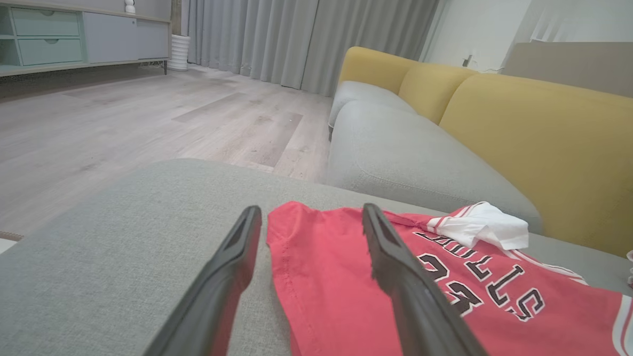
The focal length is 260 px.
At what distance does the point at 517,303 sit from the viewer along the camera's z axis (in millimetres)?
279

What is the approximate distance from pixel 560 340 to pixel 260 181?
415mm

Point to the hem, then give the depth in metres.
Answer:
(280,265), 0.236 metres

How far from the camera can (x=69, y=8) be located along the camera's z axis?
59.44 inches

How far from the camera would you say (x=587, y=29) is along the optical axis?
1278 millimetres

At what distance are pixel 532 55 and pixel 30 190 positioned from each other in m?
2.337

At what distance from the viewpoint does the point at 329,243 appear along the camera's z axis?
306 mm

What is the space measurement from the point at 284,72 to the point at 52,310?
12.743 feet

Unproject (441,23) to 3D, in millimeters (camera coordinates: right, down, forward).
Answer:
(1413, -1752, 2993)

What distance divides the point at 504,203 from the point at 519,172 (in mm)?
293

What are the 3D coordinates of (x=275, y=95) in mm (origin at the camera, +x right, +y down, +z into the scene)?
(-472, -943, 2999)

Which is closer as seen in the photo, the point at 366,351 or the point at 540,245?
the point at 366,351

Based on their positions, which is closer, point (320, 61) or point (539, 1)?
point (539, 1)

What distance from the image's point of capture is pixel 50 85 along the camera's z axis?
1708mm

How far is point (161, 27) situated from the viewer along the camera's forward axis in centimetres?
244.0

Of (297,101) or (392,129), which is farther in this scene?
(297,101)

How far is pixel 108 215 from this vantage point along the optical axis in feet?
0.955

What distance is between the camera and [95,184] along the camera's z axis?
890mm
